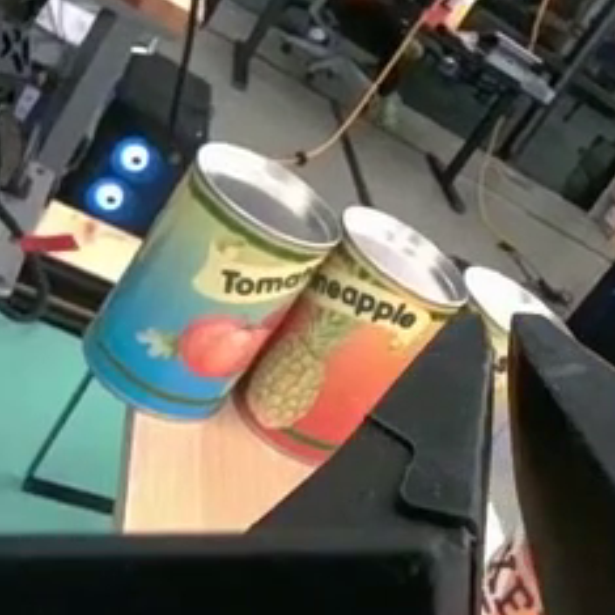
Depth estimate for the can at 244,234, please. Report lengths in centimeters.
roughly 32.1 cm
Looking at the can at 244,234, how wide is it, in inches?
roughly 2.4 in
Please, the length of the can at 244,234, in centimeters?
roughly 11.5 cm
